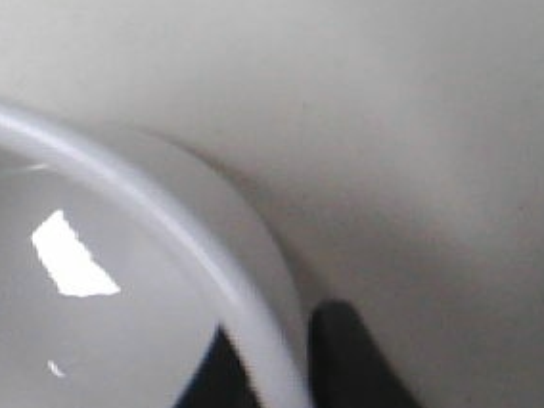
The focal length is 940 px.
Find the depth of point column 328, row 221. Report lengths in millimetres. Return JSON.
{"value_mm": 183}

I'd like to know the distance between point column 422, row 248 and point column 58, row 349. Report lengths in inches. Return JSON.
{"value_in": 2.8}

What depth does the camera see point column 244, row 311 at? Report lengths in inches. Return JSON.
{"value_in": 3.6}

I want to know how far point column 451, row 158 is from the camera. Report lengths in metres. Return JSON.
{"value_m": 0.183}

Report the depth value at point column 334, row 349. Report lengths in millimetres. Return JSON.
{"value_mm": 101}

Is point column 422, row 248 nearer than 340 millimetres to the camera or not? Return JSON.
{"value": true}

